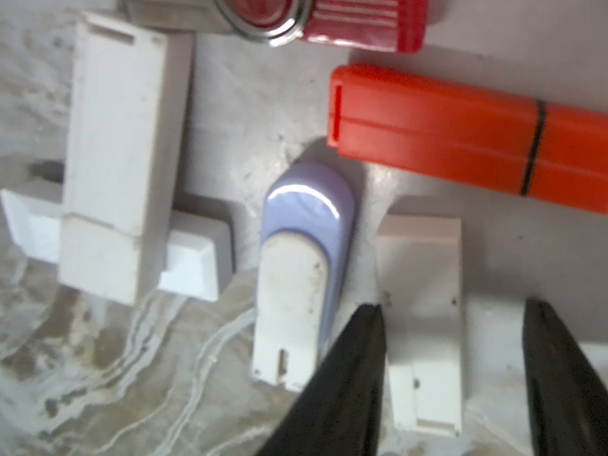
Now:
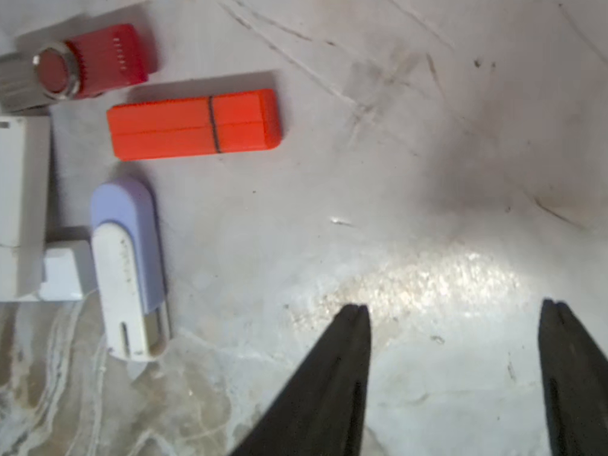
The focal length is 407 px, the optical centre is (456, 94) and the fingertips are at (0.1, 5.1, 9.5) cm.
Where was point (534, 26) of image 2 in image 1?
out of view
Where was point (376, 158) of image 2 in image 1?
out of view
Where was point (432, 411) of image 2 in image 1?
out of view
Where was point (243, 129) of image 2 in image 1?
[576, 179]
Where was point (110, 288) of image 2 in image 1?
[275, 310]
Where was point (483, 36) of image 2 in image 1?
out of view
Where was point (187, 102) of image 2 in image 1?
[490, 105]
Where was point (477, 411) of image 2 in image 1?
out of view
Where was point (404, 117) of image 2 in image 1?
out of view
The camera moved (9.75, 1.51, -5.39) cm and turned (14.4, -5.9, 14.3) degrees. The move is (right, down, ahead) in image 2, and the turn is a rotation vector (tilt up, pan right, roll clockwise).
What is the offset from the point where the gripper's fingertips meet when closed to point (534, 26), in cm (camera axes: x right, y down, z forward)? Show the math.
Match in image 1: out of view, so can't triangulate
Depth by eye ≈ 11.0 cm
Right of the camera = (x - centre x) × depth / focal length = (534 - 456) × 11.0 / 407 = 2.1 cm
Down from the camera = (y - centre y) × depth / focal length = (26 - 94) × 11.0 / 407 = -1.8 cm
From the fingertips = (right, down, depth) - fingertips = (2.1, -1.8, 11.0) - (0.1, 5.1, 9.5) = (2.0, -6.9, 1.5) cm
Between the fingers? no
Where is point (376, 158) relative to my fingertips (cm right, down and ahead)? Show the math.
Match in image 1: out of view, so can't triangulate
Depth by eye ≈ 12.2 cm
Right of the camera = (x - centre x) × depth / focal length = (376 - 456) × 12.2 / 407 = -2.4 cm
Down from the camera = (y - centre y) × depth / focal length = (158 - 94) × 12.2 / 407 = 1.9 cm
From the fingertips = (right, down, depth) - fingertips = (-2.4, 1.9, 12.2) - (0.1, 5.1, 9.5) = (-2.5, -3.2, 2.7) cm
Between the fingers? no
